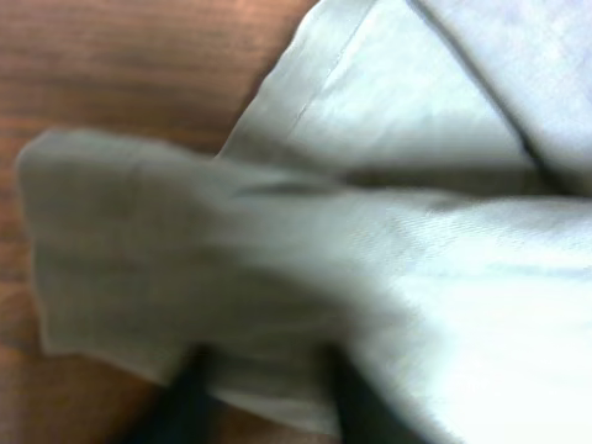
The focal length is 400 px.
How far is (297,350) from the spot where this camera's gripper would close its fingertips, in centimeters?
1.7

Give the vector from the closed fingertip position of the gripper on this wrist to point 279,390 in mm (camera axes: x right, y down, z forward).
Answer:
(2, 12, 14)

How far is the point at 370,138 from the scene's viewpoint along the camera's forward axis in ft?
0.437

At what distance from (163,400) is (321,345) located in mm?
54

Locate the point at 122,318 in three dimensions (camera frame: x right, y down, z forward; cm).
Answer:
(-4.7, 2.6, 10.5)

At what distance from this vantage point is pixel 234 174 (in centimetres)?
11.1

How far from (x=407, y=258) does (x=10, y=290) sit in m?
0.110

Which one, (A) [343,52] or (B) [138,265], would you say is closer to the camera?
(B) [138,265]

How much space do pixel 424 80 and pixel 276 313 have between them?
93 mm

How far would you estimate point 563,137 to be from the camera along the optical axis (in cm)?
14.2

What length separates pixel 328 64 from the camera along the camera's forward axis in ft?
0.438

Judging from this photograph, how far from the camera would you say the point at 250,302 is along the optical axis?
10.9 cm

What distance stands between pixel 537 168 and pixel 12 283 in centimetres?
17.1

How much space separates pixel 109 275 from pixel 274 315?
0.047 meters

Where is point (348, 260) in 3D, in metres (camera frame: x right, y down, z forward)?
(0.014, 0.011, 0.110)

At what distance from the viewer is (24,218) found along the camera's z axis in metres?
0.110

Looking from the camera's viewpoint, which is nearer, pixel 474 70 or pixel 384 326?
pixel 384 326

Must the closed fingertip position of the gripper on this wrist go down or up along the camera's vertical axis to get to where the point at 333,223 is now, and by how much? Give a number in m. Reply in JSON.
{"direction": "up", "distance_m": 0.033}

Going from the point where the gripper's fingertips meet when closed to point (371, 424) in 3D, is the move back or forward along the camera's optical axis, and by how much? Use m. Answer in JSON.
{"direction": "back", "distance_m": 0.036}

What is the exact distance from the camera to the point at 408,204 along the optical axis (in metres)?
0.113

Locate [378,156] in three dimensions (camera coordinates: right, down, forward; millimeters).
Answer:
(27, -22, 133)

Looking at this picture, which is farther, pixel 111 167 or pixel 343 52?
pixel 343 52

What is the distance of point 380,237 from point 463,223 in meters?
0.024

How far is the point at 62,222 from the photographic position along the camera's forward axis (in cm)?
10.7

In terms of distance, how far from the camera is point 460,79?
141 mm
